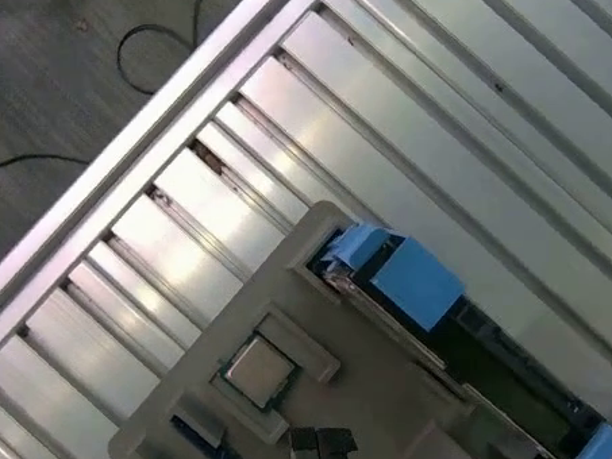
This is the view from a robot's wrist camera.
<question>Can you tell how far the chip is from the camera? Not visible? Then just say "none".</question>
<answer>12.4 inches</answer>
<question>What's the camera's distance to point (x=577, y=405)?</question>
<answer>7.3 inches</answer>
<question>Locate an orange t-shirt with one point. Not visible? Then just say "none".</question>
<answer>none</answer>
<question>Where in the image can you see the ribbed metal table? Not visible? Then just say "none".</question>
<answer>(x=462, y=78)</answer>
